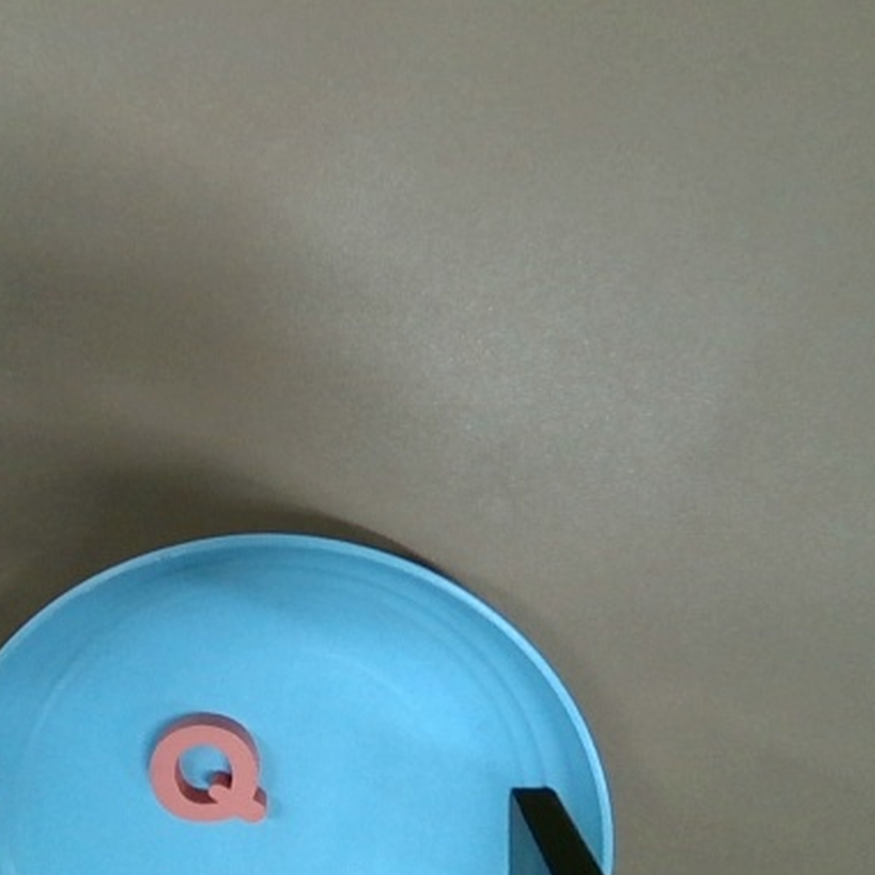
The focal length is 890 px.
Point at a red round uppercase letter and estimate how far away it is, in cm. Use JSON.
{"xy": [235, 795], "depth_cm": 26.6}
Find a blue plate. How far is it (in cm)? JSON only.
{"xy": [398, 706], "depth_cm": 26.6}
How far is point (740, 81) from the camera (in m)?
0.24
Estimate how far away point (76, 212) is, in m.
0.25
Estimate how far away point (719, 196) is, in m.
0.24
